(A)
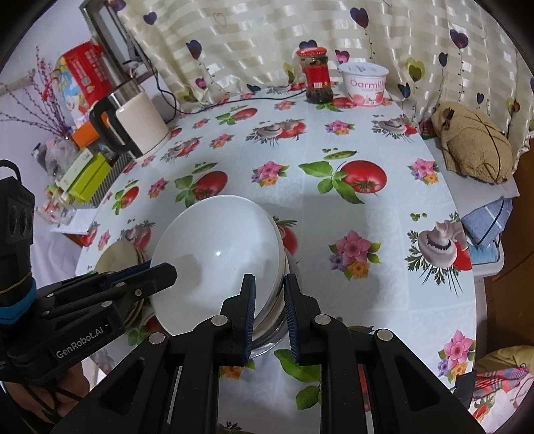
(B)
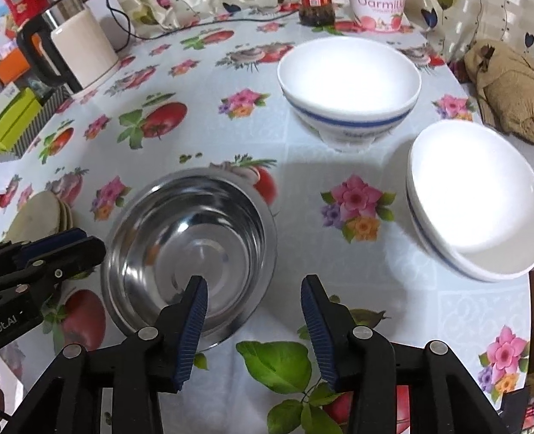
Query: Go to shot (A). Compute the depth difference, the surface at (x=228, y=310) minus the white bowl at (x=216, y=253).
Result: -3.5 inches
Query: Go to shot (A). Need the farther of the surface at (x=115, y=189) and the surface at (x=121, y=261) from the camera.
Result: the surface at (x=115, y=189)
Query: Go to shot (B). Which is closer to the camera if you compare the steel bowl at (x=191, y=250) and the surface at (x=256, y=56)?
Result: the steel bowl at (x=191, y=250)
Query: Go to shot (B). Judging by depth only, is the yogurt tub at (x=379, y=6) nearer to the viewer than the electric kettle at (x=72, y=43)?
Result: yes
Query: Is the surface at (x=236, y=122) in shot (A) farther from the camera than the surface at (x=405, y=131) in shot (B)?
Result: yes
